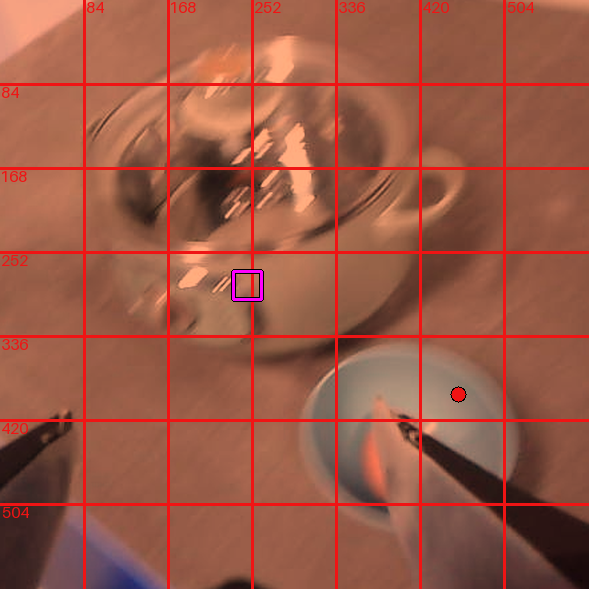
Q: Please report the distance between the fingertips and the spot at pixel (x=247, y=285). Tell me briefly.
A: My estimate: 25.4cm.
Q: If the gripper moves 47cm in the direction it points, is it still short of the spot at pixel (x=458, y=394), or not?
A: no
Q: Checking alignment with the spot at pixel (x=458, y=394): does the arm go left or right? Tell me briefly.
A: The spot at pixel (x=458, y=394)? right.
